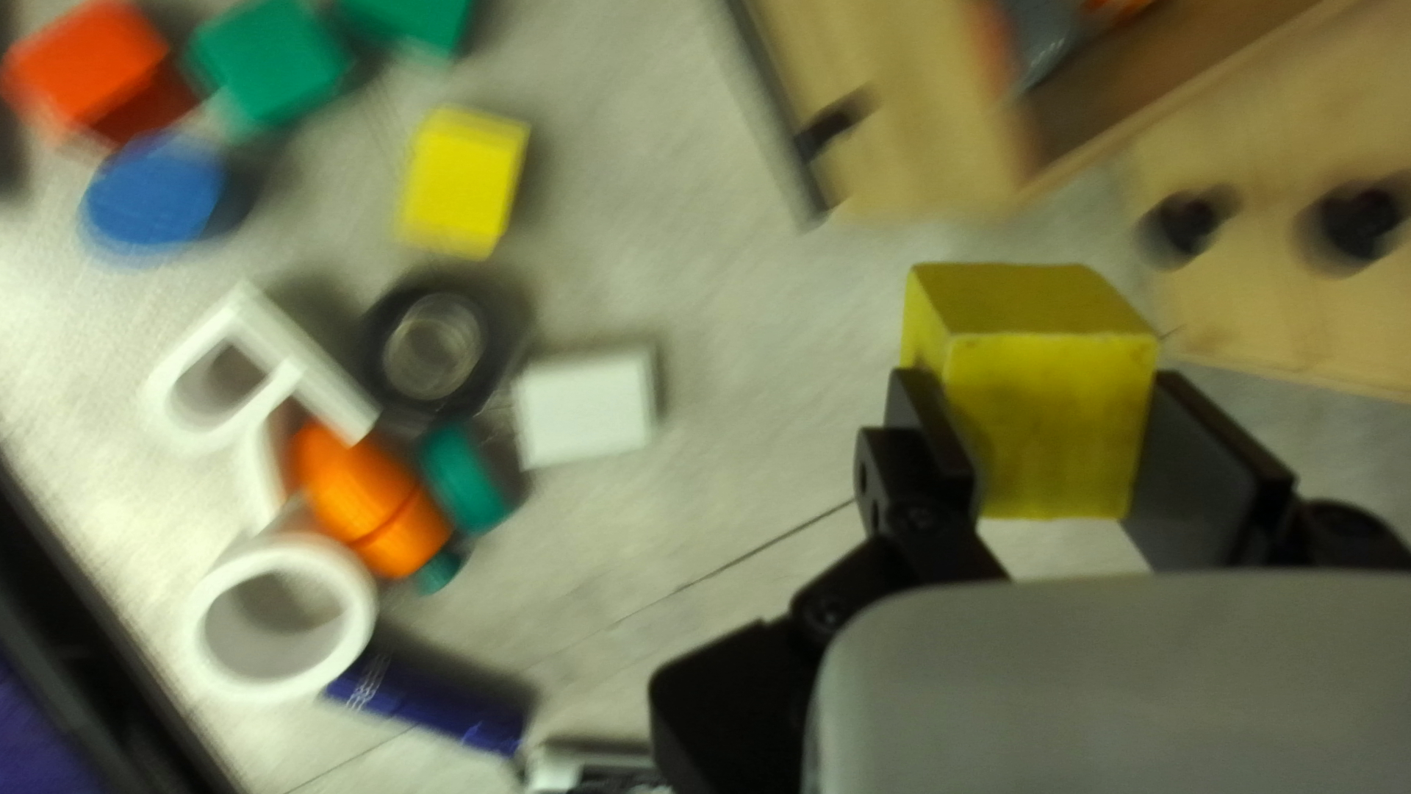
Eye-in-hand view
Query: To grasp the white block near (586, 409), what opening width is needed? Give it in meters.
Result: 0.061
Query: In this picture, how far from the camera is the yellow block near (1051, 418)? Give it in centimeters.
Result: 14.7
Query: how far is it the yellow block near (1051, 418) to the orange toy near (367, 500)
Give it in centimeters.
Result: 25.4
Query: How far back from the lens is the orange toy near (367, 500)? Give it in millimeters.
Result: 305
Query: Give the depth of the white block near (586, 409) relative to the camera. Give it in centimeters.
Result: 32.8
